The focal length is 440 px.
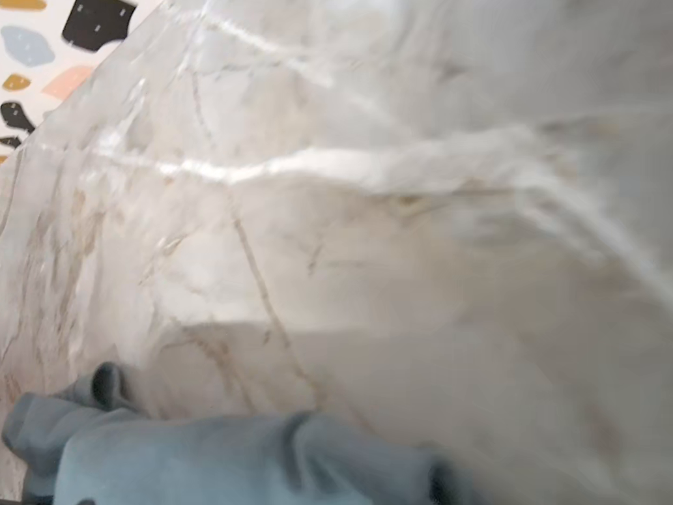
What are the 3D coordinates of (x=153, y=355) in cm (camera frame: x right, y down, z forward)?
(-7.8, 4.1, 17.3)

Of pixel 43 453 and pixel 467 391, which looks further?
pixel 43 453

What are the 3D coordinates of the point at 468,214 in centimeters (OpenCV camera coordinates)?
(2.8, -0.8, 10.8)

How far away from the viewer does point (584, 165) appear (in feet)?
0.318

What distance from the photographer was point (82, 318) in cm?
21.6

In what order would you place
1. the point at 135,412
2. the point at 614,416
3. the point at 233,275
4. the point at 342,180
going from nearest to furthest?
the point at 614,416 → the point at 342,180 → the point at 233,275 → the point at 135,412

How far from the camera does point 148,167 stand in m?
0.191

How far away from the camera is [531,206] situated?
0.101 metres

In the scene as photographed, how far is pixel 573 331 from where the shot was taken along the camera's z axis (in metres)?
0.094

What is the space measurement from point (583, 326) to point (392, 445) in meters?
0.045

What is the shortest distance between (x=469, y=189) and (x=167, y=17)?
0.162 m

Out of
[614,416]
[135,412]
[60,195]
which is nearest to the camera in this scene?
[614,416]

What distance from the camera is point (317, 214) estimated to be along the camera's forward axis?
5.18 inches

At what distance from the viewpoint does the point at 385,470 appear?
101mm

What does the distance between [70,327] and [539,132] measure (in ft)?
0.770

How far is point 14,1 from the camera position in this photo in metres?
0.216

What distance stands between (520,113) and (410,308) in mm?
45

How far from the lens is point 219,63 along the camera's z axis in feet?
0.549

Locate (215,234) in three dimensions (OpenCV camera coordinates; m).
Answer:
(-0.045, -0.006, 0.158)

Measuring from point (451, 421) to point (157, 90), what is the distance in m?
0.175

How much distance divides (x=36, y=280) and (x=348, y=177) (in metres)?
0.253

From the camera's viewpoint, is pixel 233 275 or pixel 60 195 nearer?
pixel 233 275

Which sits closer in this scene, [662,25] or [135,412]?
[662,25]
